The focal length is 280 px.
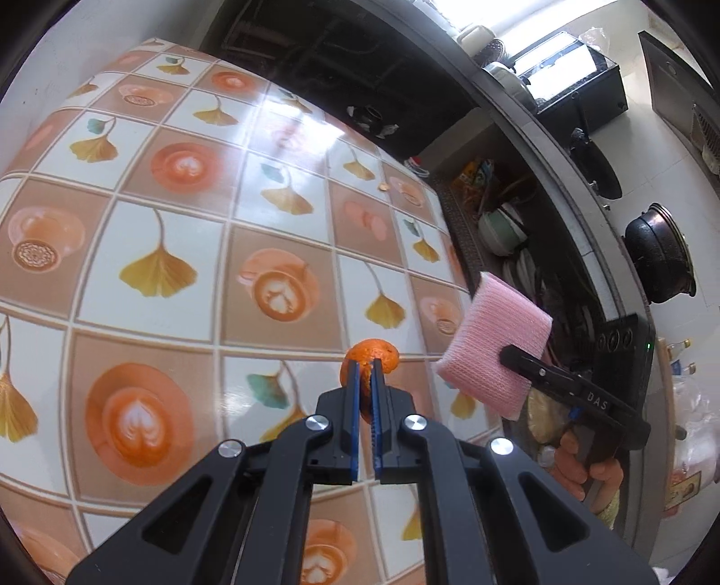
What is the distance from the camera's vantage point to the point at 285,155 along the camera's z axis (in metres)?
0.260

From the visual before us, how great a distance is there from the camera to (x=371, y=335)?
237 mm

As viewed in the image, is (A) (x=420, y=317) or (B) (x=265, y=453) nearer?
(B) (x=265, y=453)

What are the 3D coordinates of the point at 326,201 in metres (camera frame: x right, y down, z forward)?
(-0.034, -0.105, 0.271)

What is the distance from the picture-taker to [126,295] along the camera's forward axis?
122mm

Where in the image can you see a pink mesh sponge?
(493, 347)

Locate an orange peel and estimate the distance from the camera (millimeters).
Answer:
(372, 350), 145 millimeters

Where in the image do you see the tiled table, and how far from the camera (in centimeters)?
[180, 315], 14.3 centimeters

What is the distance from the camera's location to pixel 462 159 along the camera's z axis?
2.911ft

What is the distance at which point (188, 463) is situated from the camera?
0.111 m

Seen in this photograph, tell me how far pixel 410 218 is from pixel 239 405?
1.031 feet

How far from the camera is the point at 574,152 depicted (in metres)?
0.615

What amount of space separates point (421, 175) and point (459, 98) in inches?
21.50

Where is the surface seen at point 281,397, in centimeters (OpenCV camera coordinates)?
(-5.0, 6.0, 16.6)

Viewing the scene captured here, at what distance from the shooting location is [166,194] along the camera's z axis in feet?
0.525

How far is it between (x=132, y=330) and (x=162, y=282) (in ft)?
0.123

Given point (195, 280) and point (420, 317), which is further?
point (420, 317)

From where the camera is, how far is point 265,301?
0.186 m

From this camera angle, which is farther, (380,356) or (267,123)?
(267,123)

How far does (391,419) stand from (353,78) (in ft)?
4.477
